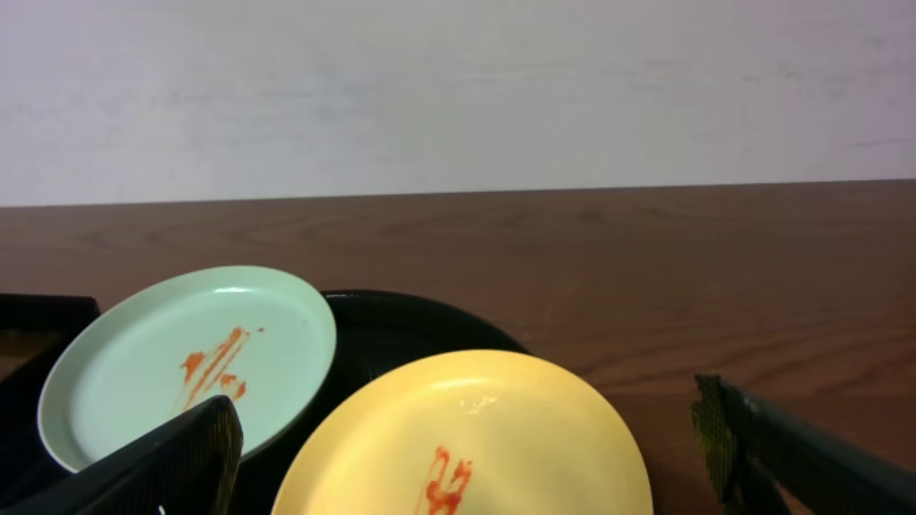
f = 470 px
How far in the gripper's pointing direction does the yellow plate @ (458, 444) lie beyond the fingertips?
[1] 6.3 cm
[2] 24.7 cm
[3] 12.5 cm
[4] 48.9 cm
3
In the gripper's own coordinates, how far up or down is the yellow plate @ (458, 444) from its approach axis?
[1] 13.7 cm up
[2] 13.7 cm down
2
